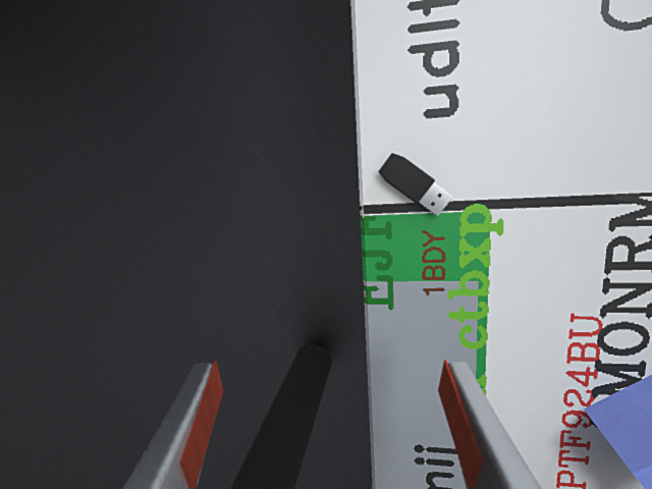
Input: Please give the horizontal and the vertical move that line up the jaws with the spot at pixel (594, 476).
A) 150 millimetres to the right / 118 millimetres down
B) 150 millimetres to the right / 118 millimetres up
C) 150 millimetres to the left / 118 millimetres up
D) 150 millimetres to the left / 118 millimetres down
Output: A
Input: vertical gripper-frame offset to the USB stick?
A) 34 millimetres up
B) 34 millimetres down
Output: A
Input: Report the distance the USB stick lies ahead of the fingertips along the gripper's heading.
A) 596 millimetres
B) 89 millimetres
C) 168 millimetres
D) 316 millimetres
Output: B
Input: Q: in the tool frame, how should the end effector translate to align with the spot at pixel (362, 146)?
A) 17 millimetres to the right / 48 millimetres down
B) 17 millimetres to the right / 48 millimetres up
Output: B
Input: For the USB stick, what's the left/right correction for the gripper?
A) 42 millimetres to the left
B) 42 millimetres to the right
Output: B
Input: Along the approach vector, what's the offset from the TCP to the spot at pixel (601, 344)?
A) 57 millimetres
B) 28 millimetres
C) 39 millimetres
Output: A
